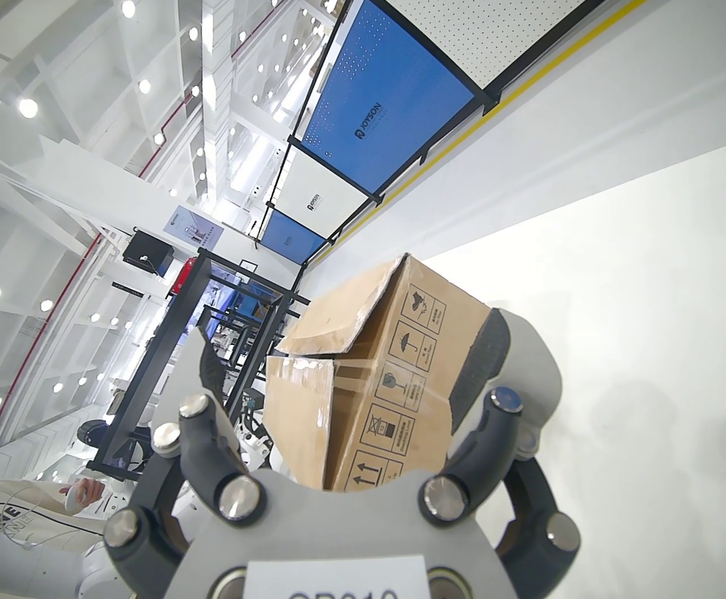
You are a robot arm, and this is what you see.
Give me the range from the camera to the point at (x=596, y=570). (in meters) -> 0.17
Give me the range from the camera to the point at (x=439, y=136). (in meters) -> 2.34
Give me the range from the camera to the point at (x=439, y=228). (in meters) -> 1.76
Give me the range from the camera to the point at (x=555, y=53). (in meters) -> 1.49
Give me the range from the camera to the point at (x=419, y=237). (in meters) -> 1.93
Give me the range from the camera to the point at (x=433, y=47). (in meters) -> 1.73
